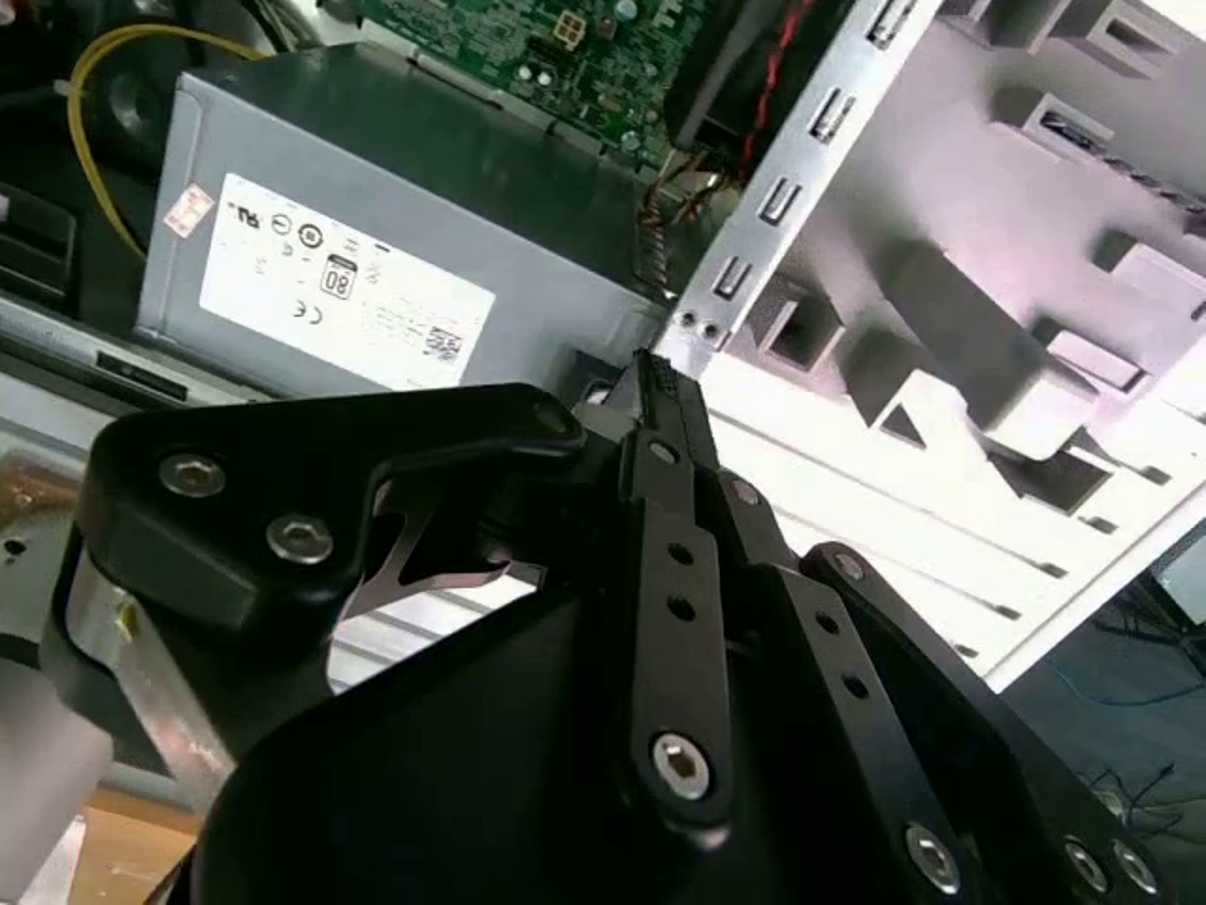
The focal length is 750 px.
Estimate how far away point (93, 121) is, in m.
0.334
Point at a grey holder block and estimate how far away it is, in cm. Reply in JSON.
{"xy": [1027, 400], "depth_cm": 23.5}
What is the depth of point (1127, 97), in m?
0.312
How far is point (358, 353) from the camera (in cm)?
22.3
